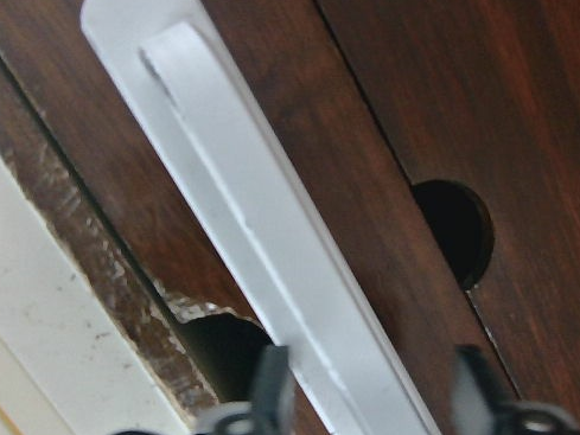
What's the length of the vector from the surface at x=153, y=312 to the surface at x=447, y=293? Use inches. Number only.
3.5

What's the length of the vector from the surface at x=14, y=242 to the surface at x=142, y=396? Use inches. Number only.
2.2

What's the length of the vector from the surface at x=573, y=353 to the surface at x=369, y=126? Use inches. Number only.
4.1

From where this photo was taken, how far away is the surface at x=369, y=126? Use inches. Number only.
6.4

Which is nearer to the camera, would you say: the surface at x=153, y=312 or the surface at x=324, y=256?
surface at x=324, y=256

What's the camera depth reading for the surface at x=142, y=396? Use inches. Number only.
6.5

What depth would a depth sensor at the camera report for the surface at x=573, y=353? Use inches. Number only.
7.1

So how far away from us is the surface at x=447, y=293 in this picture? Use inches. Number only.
6.7

